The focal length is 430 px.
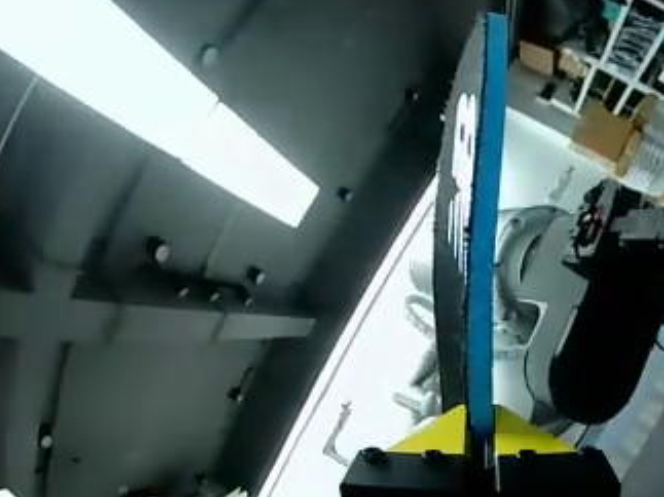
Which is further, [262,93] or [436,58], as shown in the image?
[436,58]

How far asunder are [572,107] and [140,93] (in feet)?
15.288

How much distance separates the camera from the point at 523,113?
4599 millimetres

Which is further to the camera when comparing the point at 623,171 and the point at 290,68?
the point at 290,68

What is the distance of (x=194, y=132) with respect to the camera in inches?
64.58

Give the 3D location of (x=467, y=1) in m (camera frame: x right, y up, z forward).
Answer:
(1.205, 2.571, 3.781)

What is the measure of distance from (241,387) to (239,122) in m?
4.270

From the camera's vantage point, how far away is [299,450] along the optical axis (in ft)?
16.271

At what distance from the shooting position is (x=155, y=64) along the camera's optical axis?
1307 millimetres

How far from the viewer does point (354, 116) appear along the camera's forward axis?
435.9 cm

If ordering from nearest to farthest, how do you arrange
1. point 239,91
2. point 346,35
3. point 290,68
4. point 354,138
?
point 239,91, point 290,68, point 346,35, point 354,138

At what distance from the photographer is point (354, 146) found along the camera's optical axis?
4722 millimetres

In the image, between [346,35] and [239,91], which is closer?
[239,91]

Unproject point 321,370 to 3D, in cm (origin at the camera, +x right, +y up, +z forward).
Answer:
(-17.3, -142.0, 499.9)

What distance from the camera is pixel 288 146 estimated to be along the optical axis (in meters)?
3.785

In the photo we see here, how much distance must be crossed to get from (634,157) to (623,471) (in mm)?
2257

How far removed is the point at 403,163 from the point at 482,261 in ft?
16.946

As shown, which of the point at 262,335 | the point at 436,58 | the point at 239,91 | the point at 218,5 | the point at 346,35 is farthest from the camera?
the point at 436,58

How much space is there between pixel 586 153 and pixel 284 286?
11.708ft

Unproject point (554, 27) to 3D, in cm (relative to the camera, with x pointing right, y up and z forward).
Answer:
(177.8, 197.1, 304.0)

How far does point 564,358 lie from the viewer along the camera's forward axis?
7.09 inches

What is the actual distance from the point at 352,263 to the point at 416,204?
1.019m

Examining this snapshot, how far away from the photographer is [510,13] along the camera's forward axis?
4009 mm
